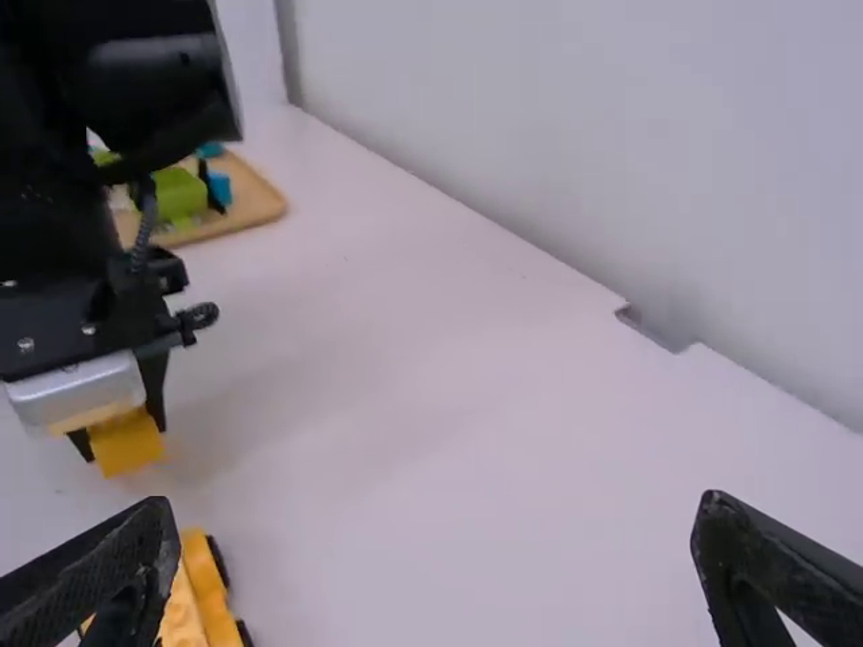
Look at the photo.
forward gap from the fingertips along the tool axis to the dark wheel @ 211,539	118 millimetres
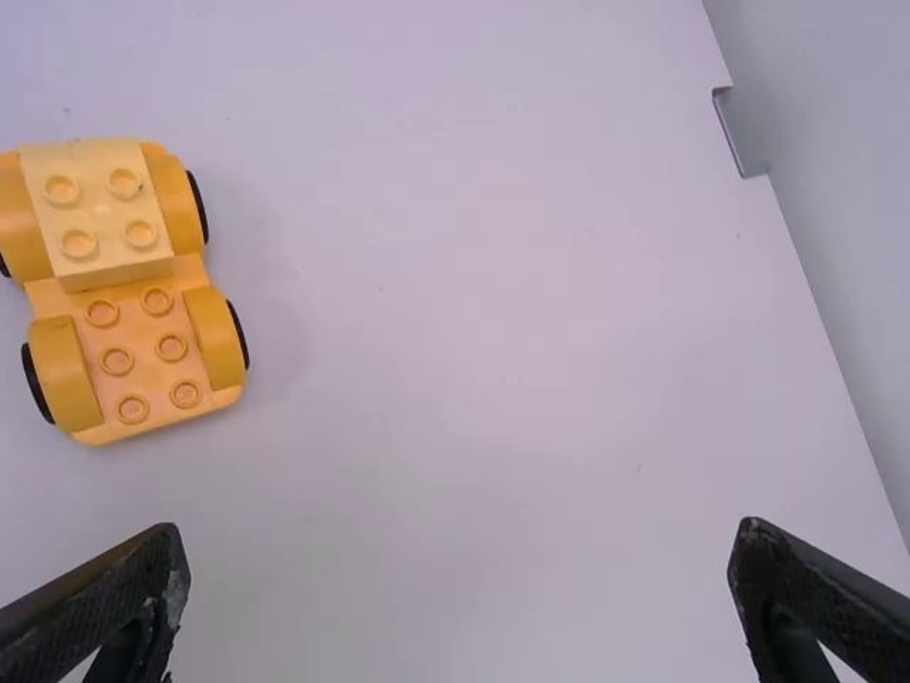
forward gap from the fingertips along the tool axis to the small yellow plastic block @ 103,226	90 millimetres
